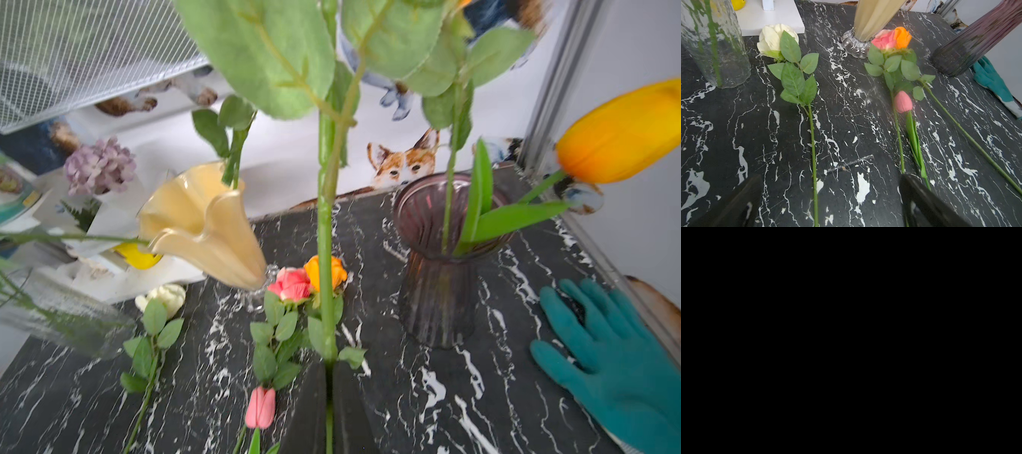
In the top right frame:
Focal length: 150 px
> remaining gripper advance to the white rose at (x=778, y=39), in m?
0.243 m
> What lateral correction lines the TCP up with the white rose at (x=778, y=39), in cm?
left by 10.5 cm
